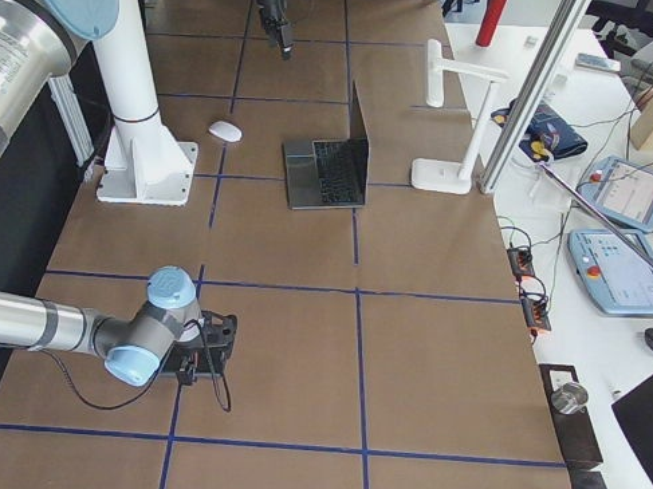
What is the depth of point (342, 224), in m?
1.38
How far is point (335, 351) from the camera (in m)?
1.15
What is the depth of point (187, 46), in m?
1.91
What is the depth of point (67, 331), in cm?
79.2
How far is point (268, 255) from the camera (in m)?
1.31
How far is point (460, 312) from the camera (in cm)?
120.5
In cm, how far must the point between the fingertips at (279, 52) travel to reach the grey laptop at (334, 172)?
36.6
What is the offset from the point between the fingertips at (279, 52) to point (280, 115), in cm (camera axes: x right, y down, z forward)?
1.2, 7.9, 26.2
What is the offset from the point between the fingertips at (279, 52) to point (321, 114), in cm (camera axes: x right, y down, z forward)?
14.8, 7.1, 27.1
